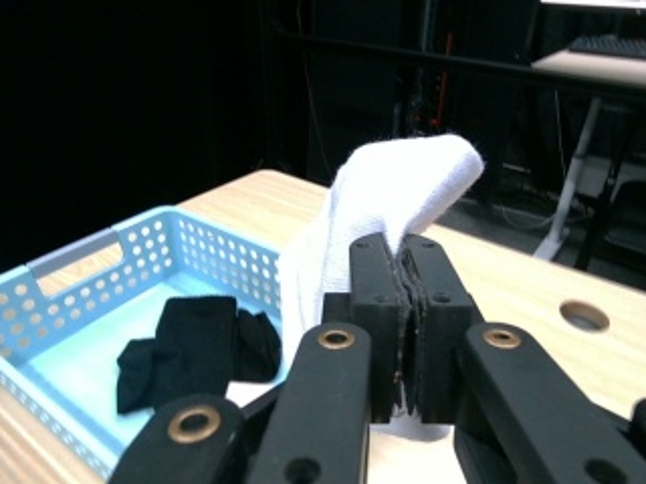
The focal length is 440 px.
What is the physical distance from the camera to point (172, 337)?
39.4 cm

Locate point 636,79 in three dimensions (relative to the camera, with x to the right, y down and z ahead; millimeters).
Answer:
(729, -378, 965)

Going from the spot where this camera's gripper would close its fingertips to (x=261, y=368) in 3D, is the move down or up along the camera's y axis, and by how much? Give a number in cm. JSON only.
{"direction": "down", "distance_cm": 10.1}

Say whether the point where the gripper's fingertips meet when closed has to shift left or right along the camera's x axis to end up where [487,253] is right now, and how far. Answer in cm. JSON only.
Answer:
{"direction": "right", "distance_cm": 19.6}

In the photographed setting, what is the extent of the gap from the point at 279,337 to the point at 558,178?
1856mm

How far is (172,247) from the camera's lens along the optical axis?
495 mm

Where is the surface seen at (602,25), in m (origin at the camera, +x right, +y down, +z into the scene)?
(1.091, -0.848, 1.629)

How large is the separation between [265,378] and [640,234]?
1.026 meters

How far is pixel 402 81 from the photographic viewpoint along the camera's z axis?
181.0cm

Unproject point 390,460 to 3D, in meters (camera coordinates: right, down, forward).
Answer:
(0.050, 0.161, 0.319)

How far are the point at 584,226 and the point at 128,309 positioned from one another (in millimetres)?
1877

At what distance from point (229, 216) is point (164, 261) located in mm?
161

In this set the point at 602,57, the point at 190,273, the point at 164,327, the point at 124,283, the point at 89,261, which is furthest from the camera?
the point at 602,57

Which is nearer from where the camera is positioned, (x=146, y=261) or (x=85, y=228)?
(x=146, y=261)

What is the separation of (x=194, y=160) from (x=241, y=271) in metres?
1.276

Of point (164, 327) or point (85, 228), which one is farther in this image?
point (85, 228)

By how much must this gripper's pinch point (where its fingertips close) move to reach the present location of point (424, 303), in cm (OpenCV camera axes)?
(0.2, 0.5, -3.4)

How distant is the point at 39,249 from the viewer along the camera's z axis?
50.18 inches

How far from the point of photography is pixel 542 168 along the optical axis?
191.2cm

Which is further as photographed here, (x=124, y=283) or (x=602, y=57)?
(x=602, y=57)

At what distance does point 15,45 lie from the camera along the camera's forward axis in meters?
1.065

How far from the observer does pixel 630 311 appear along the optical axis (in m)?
0.454

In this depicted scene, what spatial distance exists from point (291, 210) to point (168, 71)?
100.6cm

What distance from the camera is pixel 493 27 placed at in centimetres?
147.9

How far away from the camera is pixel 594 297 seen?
476 mm

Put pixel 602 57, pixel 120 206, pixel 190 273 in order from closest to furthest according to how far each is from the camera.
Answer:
pixel 190 273 → pixel 602 57 → pixel 120 206

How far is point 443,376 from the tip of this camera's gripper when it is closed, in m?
0.039
